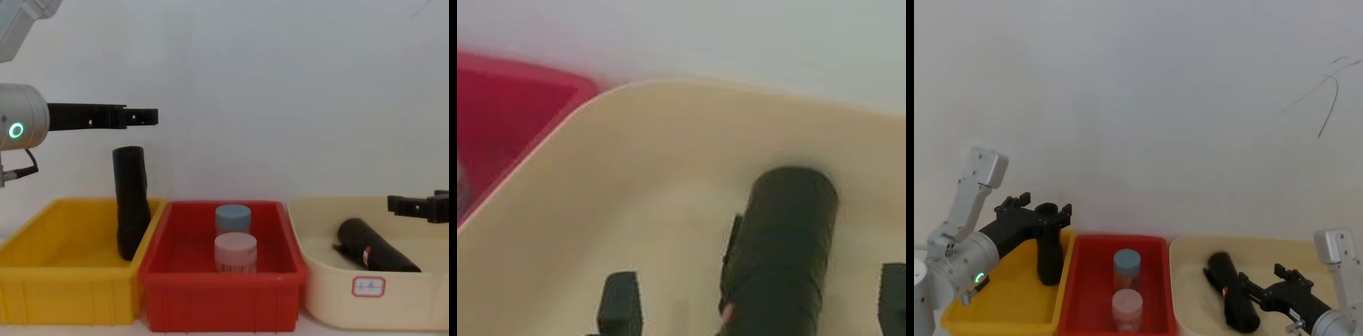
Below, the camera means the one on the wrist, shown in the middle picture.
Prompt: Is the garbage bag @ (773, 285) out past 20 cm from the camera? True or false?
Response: true

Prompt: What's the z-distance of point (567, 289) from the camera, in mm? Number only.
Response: 327

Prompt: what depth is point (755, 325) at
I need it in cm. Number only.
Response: 24.8

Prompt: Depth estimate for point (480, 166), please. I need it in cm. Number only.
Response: 39.8

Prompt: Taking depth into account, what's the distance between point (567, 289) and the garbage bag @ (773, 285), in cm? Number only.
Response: 11.6

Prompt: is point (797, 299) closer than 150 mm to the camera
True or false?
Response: false

